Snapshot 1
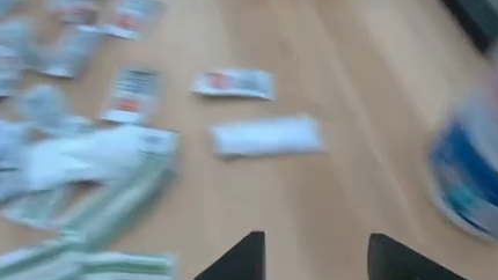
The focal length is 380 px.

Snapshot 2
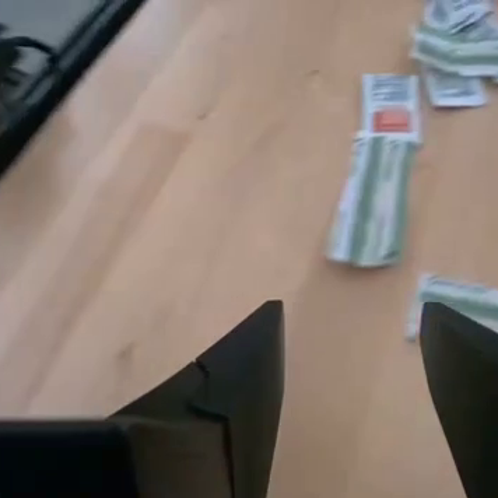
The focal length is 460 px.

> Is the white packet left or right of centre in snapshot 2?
right
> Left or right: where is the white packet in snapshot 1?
left
